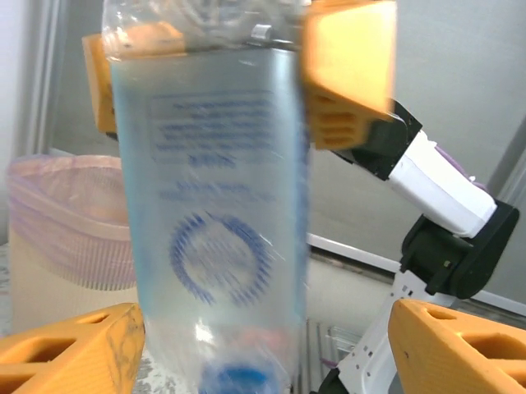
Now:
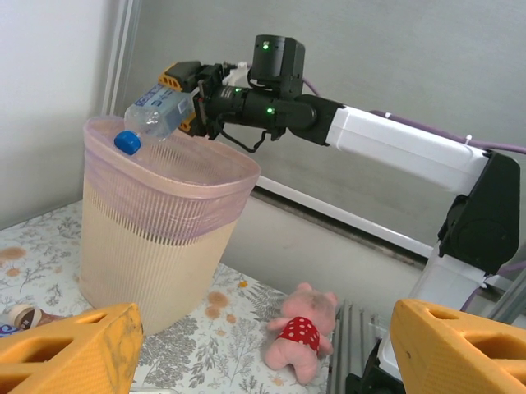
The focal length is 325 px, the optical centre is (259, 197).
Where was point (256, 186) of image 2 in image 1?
hidden
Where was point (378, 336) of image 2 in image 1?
[336, 347]
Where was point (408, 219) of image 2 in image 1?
[352, 230]
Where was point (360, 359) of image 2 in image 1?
[319, 373]
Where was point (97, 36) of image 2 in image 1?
[17, 65]
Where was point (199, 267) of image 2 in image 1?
hidden
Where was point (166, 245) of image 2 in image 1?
[109, 291]
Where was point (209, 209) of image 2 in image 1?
hidden
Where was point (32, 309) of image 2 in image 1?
out of view
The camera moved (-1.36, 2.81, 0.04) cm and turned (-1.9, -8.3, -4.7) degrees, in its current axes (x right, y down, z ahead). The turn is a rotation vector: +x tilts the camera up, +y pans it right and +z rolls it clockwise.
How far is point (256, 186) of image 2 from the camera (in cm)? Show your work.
Same point in image 1: hidden, so can't triangulate
Depth: about 85.8 cm
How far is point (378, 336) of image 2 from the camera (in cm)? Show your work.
Same point in image 1: (336, 347)
Lens distortion: small
Corrected for the turn = (336, 347) rotated by (1.9, 8.3, 4.7) degrees = (373, 348)
Disparity in y = 348 - 336 = 12 px
Pixels from centre = 348 - 197 = 151 px
Depth = (focal length * move down - pixels from centre * move ahead) / disparity = (325 * 2.81 - 151 * 0.04) / 12 = (913.25 - 6.04) / 12 = 907.21 / 12 = 75.6 cm
